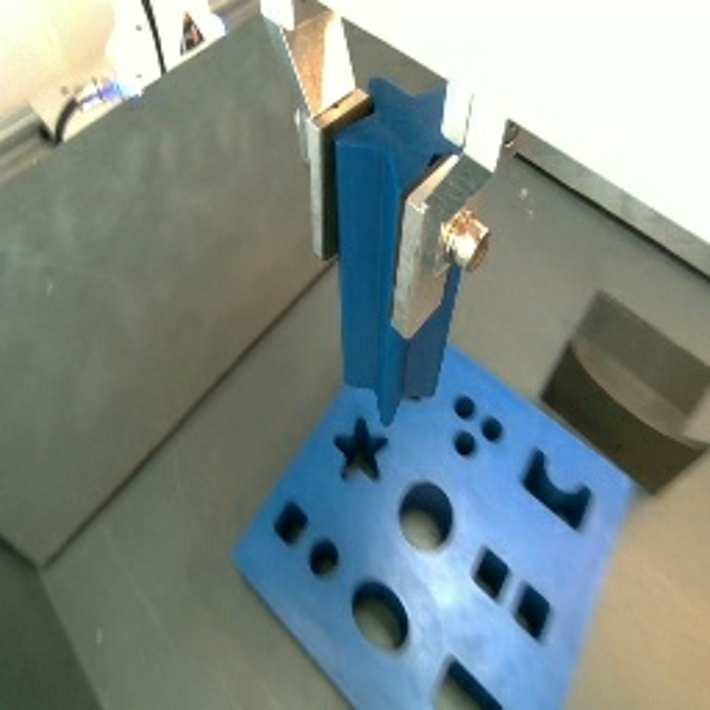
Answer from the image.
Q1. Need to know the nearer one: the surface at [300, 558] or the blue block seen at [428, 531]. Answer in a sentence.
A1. When the surface at [300, 558] and the blue block seen at [428, 531] are compared by distance to the camera, the closer is the surface at [300, 558].

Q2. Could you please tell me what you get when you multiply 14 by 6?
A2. Multiplying 14 by 6 gives 84.

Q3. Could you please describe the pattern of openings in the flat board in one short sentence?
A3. The board has cut-out holes in various shapes, including circles and squares.

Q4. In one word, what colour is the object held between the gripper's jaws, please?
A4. Blue

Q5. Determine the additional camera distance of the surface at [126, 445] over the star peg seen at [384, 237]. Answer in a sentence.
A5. Subtracting the depth of the star peg seen at [384, 237] from that of the surface at [126, 445] gives 264 millimetres.

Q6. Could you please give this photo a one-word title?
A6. Insertion

